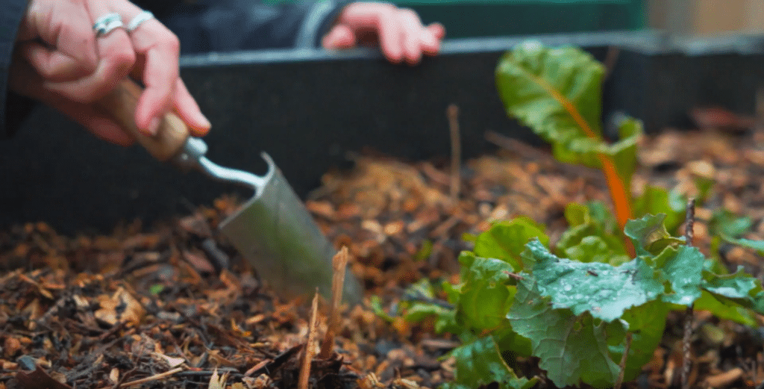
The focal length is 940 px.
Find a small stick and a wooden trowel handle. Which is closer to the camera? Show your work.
Small stick: at (336, 301), depth ~ 57.1 cm
Wooden trowel handle: at (127, 121), depth ~ 65.7 cm
Comparison: 57.1 < 65.7
Closer: small stick
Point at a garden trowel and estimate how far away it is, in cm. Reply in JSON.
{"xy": [259, 217], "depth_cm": 67.2}
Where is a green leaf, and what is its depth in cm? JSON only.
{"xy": [565, 104], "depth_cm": 78.1}
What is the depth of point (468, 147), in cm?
99.1
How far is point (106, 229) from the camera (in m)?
0.825
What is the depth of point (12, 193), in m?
0.779
